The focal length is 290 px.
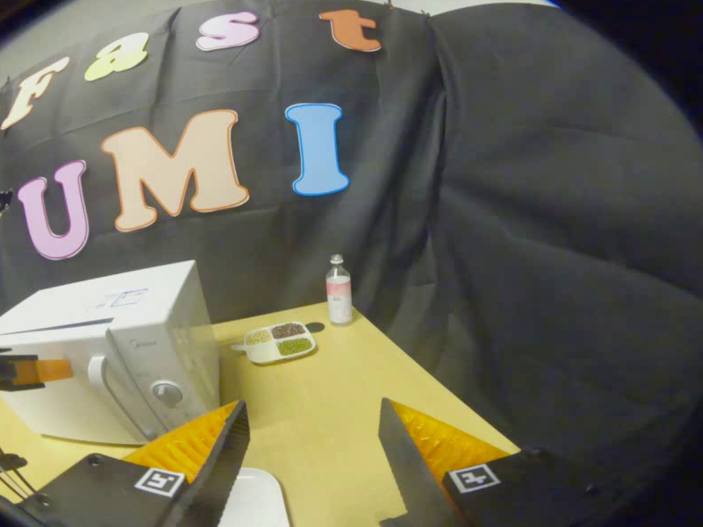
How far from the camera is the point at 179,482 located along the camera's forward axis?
0.156ft

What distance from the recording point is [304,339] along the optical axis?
63.2 cm

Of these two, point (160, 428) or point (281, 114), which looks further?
point (281, 114)

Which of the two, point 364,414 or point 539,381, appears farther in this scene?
point 539,381

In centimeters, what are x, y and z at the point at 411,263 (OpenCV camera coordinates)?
(20.2, -0.4, 94.4)

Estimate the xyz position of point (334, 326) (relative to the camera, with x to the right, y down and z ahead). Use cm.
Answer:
(-4.1, 18.2, 71.2)

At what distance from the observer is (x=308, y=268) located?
807mm

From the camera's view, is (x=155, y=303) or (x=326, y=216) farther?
(x=326, y=216)

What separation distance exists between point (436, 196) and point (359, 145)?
323mm

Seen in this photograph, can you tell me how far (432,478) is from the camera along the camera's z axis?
64 mm

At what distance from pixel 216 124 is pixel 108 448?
0.852 m

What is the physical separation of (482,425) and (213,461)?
0.438 meters

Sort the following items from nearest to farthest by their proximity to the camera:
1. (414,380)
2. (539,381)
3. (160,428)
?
(160,428), (414,380), (539,381)

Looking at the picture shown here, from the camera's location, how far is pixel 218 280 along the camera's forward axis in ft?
2.318

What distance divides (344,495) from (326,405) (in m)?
0.199

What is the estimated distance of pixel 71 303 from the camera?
0.981 ft

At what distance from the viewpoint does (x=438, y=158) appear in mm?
884

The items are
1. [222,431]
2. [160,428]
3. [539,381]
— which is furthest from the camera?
[539,381]

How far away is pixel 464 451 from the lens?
0.266 ft

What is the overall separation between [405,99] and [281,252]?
2.272 ft

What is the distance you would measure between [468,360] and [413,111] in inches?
37.80

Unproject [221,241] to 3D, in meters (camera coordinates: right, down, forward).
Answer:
(-0.336, -0.070, 0.686)

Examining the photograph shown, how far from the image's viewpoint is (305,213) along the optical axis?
76.7 cm
